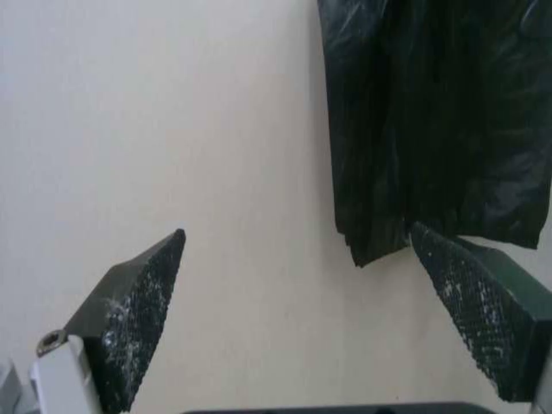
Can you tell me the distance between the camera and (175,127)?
0.388 meters

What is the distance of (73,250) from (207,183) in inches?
8.39

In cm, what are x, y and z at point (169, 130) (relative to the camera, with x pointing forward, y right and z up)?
(38.8, -14.9, 8.3)

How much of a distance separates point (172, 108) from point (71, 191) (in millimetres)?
172

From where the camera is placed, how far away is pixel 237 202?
407mm

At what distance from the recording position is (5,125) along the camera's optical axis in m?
0.376

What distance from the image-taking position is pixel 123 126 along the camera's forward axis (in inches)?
15.13

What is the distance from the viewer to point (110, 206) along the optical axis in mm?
397

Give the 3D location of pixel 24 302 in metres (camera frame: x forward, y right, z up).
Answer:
(0.406, -0.375, -0.105)

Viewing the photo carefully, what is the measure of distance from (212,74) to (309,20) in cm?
14.4

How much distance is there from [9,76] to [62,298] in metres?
0.243

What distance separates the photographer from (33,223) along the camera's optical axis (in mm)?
394

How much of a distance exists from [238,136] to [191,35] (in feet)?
0.387

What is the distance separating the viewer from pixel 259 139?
39.7 cm

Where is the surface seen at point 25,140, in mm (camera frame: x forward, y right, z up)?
(380, -350, 72)

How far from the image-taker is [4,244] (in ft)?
1.294

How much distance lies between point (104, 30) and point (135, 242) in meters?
0.221

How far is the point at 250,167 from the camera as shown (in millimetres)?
401
